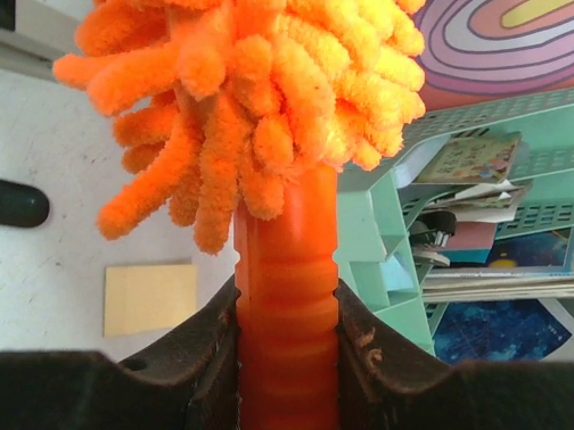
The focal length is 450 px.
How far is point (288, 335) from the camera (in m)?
0.100
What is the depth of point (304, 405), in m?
0.099
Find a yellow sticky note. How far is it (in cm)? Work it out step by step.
Location: (149, 298)
Opposite edges: (150, 265), (150, 330)
Apparent span = 330 - 265 = 65 px
Actual span ~ 5.1 cm
Distance from the camera = focal length * actual span / apparent span = 450 * 5.1 / 65 = 35.3 cm
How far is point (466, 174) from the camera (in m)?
0.552
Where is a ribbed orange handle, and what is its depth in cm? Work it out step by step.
Location: (286, 267)
Opposite edges: (241, 333), (334, 332)
Apparent span = sqrt((334 - 241)**2 + (333 - 332)**2) = 93 px
Actual span ~ 2.1 cm
Distance from the camera = focal length * actual span / apparent span = 450 * 2.1 / 93 = 10.2 cm
